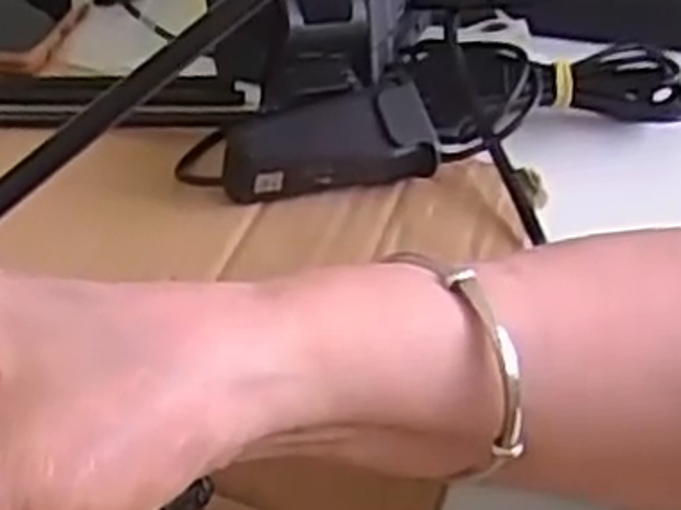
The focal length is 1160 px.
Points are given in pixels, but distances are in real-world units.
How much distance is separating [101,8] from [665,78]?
0.822 ft

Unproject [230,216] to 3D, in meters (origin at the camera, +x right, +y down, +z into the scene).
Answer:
(-0.041, -0.014, 0.432)

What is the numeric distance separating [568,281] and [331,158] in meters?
0.136

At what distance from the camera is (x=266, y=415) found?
0.841ft

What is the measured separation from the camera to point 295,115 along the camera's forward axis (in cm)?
42.7

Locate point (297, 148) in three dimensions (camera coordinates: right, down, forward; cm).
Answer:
(-1.6, -3.9, 42.0)

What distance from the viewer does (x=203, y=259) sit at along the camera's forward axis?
16.91 inches

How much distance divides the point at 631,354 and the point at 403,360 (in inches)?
2.53

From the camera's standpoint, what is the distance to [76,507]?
22.6cm

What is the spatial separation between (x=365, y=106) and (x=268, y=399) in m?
0.201

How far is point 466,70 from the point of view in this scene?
48.7 centimetres

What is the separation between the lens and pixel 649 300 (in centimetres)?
31.5

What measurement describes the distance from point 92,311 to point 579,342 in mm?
127

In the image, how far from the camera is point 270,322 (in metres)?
0.261

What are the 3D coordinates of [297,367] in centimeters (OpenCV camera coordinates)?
(-1.0, 2.5, 26.2)

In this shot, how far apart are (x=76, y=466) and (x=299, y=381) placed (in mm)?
57

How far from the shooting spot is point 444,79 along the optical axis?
487 mm

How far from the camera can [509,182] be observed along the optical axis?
1.485 feet
